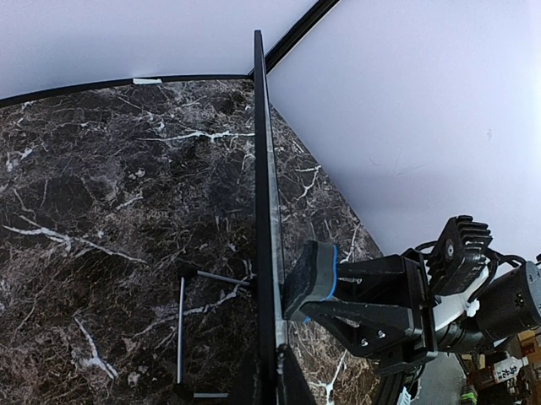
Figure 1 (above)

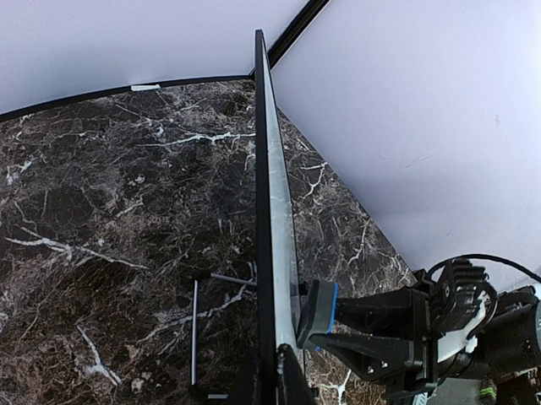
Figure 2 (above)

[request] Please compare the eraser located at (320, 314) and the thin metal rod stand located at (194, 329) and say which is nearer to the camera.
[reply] The eraser
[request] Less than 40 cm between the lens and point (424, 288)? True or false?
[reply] True
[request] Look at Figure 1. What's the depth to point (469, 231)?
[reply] 14.5 cm
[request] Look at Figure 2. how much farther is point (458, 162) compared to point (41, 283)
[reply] 35.5 cm
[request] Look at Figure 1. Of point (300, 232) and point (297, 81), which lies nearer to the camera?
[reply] Point (300, 232)
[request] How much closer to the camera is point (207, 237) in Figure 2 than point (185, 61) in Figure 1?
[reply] 15.0 cm
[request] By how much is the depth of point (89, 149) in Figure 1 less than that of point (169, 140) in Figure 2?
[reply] 10.8 cm
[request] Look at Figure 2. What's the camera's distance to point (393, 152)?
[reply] 67.2 cm
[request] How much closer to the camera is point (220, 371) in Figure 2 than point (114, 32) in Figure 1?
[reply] 5.7 cm
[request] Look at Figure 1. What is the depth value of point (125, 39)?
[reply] 37.5 cm
